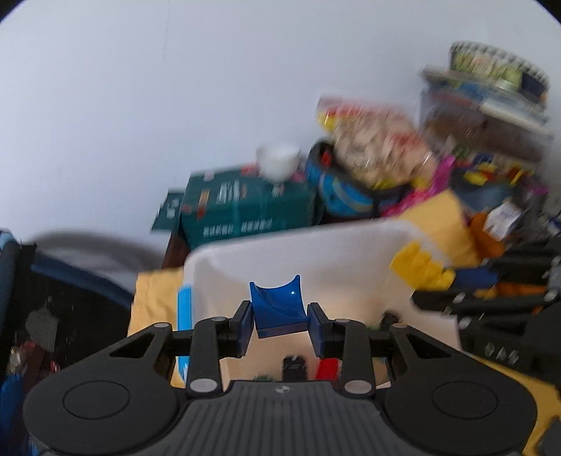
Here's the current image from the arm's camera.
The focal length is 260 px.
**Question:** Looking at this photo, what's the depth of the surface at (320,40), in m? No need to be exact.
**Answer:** 0.43

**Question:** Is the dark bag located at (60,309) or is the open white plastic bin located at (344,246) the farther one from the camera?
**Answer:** dark bag

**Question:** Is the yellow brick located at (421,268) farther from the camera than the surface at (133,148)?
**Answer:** No.

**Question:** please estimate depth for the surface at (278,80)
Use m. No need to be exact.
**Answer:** 0.48

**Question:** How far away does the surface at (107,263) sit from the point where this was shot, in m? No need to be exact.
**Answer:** 0.71

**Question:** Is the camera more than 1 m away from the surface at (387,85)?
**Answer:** No.

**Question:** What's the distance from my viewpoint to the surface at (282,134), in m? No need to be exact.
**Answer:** 0.57

